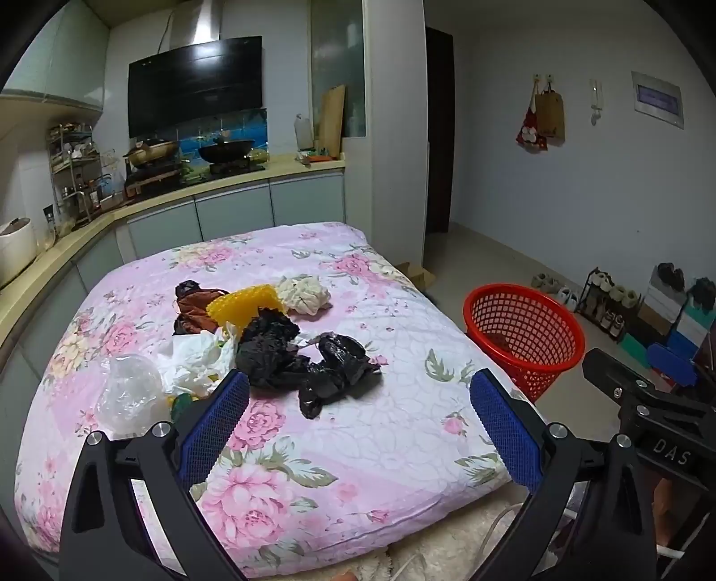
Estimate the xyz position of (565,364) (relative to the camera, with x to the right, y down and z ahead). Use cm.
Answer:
(26.5, 8.6, 27.0)

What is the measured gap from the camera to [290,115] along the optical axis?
1469mm

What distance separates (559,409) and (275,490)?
120.1 cm

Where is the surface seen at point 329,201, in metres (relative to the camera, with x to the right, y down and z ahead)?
(-0.142, -0.486, 1.345)

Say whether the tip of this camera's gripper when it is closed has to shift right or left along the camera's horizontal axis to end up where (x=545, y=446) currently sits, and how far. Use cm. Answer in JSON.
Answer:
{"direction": "right", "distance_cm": 5.6}

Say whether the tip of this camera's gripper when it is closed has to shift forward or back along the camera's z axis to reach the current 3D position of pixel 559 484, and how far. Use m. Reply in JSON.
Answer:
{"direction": "back", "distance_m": 0.088}

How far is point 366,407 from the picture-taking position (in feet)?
0.76

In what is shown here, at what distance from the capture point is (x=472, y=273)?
1.85m

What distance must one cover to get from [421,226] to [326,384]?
4.099ft

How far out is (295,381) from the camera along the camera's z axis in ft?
0.80

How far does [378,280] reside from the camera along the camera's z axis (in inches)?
16.35

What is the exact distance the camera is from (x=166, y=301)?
0.39 meters

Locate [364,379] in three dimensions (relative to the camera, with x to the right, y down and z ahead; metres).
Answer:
(0.007, 0.080, 0.261)

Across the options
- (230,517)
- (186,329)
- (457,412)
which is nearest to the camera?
(230,517)

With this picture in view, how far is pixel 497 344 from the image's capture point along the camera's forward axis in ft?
1.57

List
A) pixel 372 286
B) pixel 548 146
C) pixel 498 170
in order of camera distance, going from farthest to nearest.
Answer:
pixel 498 170, pixel 548 146, pixel 372 286

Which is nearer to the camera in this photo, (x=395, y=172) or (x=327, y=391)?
(x=327, y=391)

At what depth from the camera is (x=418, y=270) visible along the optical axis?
1413 mm

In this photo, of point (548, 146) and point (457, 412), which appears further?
point (548, 146)

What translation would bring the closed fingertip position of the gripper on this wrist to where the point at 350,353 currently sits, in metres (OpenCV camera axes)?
(-0.007, 0.017, 0.120)

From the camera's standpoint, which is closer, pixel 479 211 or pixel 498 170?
pixel 498 170

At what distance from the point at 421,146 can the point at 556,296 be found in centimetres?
131.5

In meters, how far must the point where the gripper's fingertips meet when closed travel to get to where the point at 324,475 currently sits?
0.11

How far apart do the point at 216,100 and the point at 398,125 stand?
3.517 ft

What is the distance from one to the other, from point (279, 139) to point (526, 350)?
1.76 m

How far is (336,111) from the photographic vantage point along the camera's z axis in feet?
3.76

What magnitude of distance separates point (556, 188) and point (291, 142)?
6.112 ft
